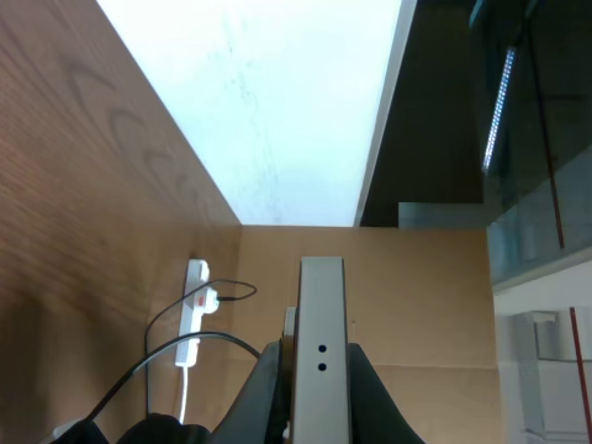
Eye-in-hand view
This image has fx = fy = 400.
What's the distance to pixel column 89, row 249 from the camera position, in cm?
~49.0 centimeters
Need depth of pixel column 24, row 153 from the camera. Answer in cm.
~38.1 centimeters
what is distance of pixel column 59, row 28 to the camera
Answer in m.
~0.421 meters
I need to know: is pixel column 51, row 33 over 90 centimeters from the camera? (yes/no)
No
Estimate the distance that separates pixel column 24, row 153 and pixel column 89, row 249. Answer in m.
~0.145 meters
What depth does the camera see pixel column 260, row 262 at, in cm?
~125.5 centimeters
